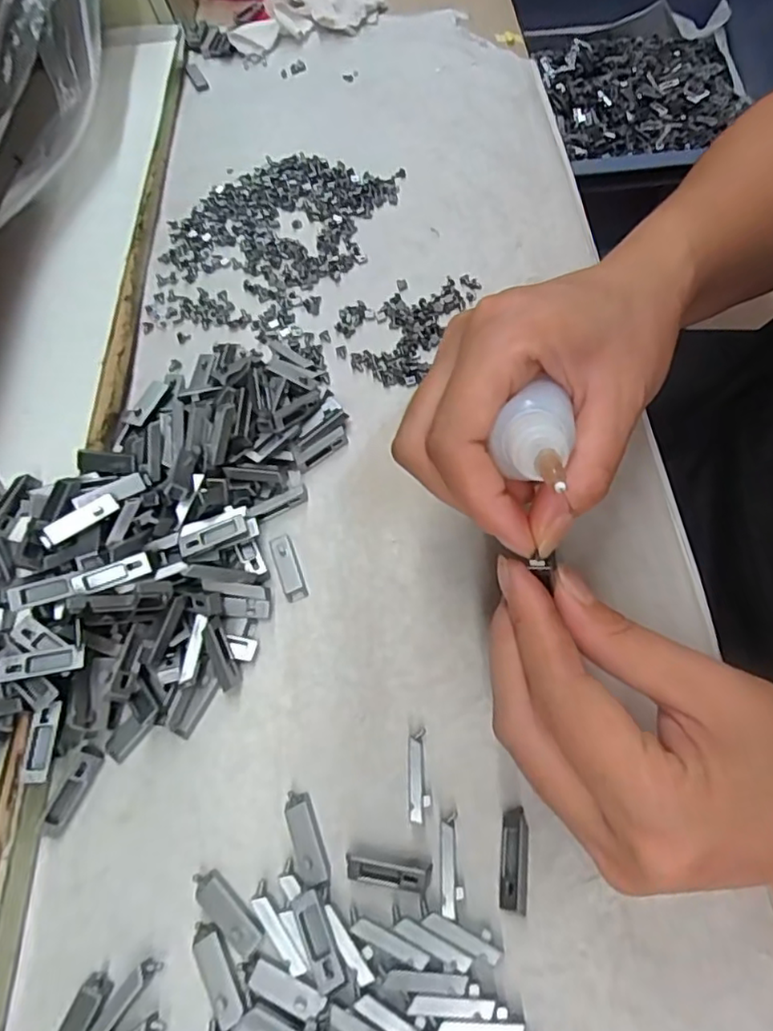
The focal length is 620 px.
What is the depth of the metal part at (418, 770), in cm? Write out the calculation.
Opposite edges: (419, 726), (419, 827)
Actual span: about 3.3 cm
Span in pixels = 827 - 726 = 101 px
Depth = focal length * actual span / span in pixels = 620 * 3.3 / 101 = 20.3 cm
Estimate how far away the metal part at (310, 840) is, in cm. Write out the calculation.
Opposite edges: (295, 791), (317, 889)
Actual span: about 3.2 cm
Span in pixels = sqrt((317 - 295)^2 + (889 - 791)^2) = 100 px
Depth = focal length * actual span / span in pixels = 620 * 3.2 / 100 = 19.8 cm
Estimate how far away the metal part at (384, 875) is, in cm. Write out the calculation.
Opposite edges: (345, 860), (431, 877)
Actual span: about 2.6 cm
Span in pixels = sqrt((431 - 345)^2 + (877 - 860)^2) = 88 px
Depth = focal length * actual span / span in pixels = 620 * 2.6 / 88 = 18.3 cm
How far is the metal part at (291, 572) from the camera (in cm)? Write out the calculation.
Opposite edges: (277, 536), (299, 601)
Actual span: about 2.6 cm
Span in pixels = sqrt((299 - 277)^2 + (601 - 536)^2) = 69 px
Depth = focal length * actual span / span in pixels = 620 * 2.6 / 69 = 23.4 cm
